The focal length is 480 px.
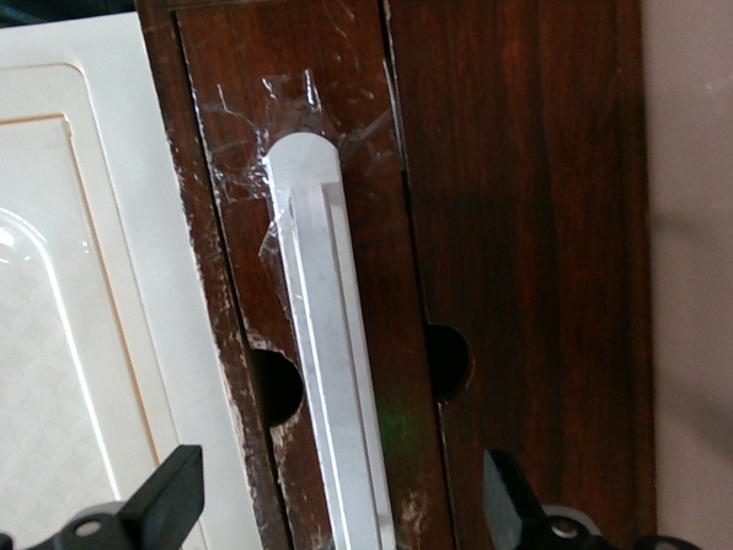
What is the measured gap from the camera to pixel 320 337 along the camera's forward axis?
0.181 meters

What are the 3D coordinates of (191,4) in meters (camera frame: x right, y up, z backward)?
(-0.068, 0.105, -0.185)

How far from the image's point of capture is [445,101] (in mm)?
200

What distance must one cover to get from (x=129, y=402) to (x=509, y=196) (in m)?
0.199

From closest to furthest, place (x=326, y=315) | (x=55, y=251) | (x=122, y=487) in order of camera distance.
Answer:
1. (x=326, y=315)
2. (x=55, y=251)
3. (x=122, y=487)

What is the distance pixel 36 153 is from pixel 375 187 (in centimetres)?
14.1

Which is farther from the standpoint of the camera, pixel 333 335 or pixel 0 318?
pixel 0 318

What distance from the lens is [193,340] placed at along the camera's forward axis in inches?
8.66

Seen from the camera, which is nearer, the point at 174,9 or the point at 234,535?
the point at 174,9

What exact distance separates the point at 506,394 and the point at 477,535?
8.1 cm

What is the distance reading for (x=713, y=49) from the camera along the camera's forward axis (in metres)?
0.172

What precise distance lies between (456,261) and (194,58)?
0.137 metres

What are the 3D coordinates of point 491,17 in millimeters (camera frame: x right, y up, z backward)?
(51, 106, -194)

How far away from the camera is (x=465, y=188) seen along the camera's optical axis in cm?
20.8

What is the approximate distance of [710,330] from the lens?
7.78 inches

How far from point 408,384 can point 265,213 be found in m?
0.103

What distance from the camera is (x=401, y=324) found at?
219mm

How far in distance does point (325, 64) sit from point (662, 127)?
0.481ft

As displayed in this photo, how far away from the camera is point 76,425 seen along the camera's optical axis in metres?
0.225

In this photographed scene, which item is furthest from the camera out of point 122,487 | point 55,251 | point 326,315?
point 122,487

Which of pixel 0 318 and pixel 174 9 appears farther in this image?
pixel 0 318

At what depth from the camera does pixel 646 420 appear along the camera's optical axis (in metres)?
0.244

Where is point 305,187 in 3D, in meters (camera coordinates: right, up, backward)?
(-0.023, 0.033, -0.179)
